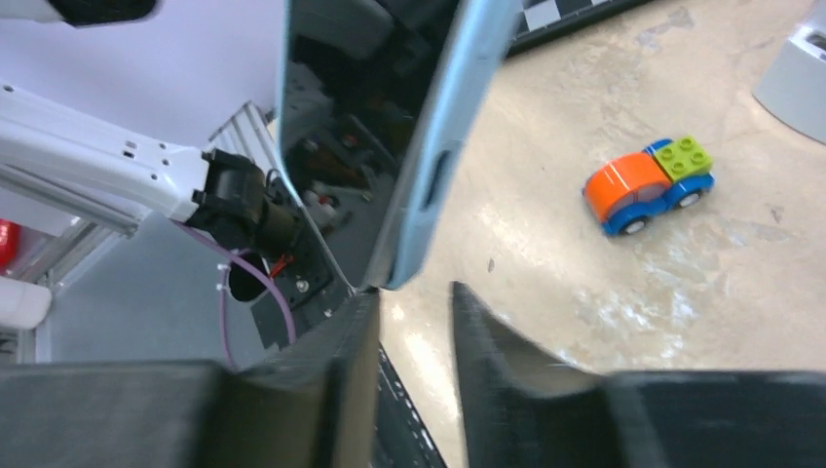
Operator: Guess how far the toy car @ <655, 180> is from the lens. Roughly is fine.
Robot: 0.34 m
Operator: Does the toy car @ <655, 180> have a width larger than 0.023 m? True or false?
Robot: true
